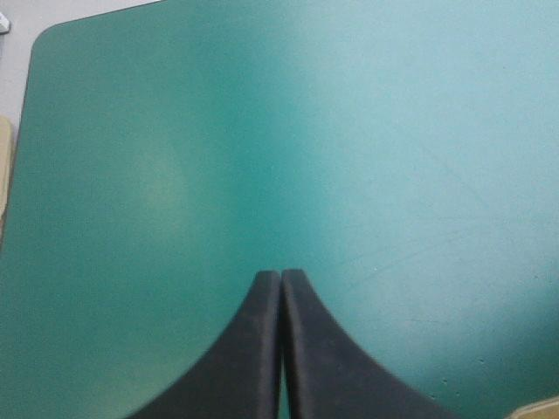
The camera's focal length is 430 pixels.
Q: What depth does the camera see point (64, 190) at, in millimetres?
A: 406 mm.
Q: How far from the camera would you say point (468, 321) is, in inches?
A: 12.1 in.
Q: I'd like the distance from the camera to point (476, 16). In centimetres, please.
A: 40.9 cm.
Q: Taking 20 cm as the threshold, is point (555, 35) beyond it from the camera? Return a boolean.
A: True
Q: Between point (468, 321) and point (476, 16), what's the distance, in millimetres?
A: 280 mm.
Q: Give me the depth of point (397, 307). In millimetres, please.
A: 319 mm.
